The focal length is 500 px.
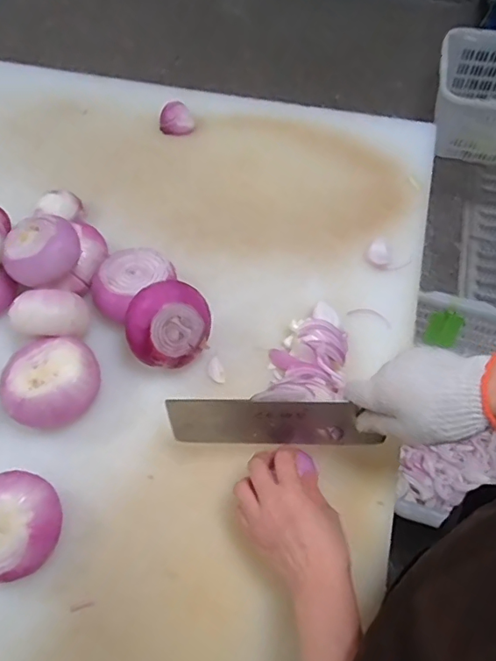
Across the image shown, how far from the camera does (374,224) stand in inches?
25.66

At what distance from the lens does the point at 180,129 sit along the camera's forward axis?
74.9 cm

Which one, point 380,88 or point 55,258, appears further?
point 380,88

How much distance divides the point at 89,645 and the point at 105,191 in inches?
21.54

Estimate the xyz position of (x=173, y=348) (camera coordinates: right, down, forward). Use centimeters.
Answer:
(-7.9, 1.9, 52.6)

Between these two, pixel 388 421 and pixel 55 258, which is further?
pixel 55 258

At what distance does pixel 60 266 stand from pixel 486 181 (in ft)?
5.303

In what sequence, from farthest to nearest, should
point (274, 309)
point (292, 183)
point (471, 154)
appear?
1. point (471, 154)
2. point (292, 183)
3. point (274, 309)

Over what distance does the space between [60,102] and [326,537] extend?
28.78 inches

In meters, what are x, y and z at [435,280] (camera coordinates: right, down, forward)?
(0.570, -0.151, 1.510)

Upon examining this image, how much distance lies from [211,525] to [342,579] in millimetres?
150

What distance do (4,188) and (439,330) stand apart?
2.782ft

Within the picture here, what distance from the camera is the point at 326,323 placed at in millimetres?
562

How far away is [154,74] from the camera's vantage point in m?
2.227

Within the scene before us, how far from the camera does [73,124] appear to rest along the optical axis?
751mm

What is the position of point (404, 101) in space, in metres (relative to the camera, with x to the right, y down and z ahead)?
(0.636, -0.932, 2.017)

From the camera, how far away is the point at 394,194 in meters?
0.682

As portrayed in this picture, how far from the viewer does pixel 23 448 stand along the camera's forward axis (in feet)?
1.722

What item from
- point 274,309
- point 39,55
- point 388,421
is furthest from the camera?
point 39,55

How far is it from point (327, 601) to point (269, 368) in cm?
25.6

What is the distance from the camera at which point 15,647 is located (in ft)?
1.450

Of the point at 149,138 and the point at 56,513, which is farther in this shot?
the point at 149,138

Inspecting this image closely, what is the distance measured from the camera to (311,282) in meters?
0.620
